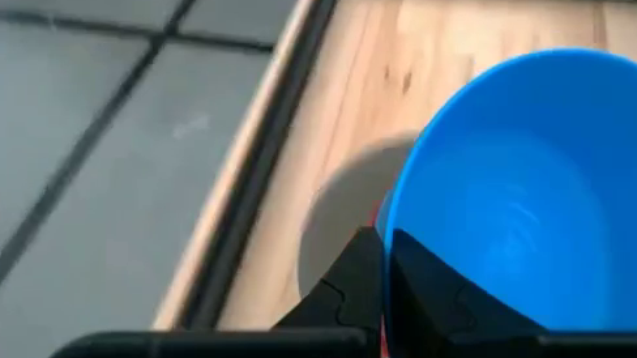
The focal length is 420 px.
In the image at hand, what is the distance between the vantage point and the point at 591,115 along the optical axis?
5.25 inches

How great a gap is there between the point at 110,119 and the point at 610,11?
1.589m

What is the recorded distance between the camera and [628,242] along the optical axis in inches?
5.41

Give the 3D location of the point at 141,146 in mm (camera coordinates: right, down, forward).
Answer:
(-608, -111, 1492)

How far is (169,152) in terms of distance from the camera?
1.462m

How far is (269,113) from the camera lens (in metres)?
0.330

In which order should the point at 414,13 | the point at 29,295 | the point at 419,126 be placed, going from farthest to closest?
the point at 29,295, the point at 414,13, the point at 419,126

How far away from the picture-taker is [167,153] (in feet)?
4.787

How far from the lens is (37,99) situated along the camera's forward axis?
1682 mm

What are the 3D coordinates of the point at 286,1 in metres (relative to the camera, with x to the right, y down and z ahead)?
(-0.137, -0.767, 1.837)

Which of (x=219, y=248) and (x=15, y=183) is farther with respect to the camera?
(x=15, y=183)

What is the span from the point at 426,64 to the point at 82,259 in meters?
1.267

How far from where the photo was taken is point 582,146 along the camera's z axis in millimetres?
140

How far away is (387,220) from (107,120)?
168.9cm

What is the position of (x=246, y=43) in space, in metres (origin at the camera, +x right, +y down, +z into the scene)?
(-0.289, -0.544, 1.717)

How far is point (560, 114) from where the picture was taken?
0.444 ft

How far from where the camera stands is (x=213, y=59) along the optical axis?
1.685 meters

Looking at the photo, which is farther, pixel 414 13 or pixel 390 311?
pixel 414 13

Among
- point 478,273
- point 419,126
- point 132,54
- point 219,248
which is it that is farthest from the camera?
point 132,54

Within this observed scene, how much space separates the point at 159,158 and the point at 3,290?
574 mm

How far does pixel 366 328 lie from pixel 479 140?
0.324 feet

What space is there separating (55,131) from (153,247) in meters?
0.672

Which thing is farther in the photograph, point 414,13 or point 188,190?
point 188,190
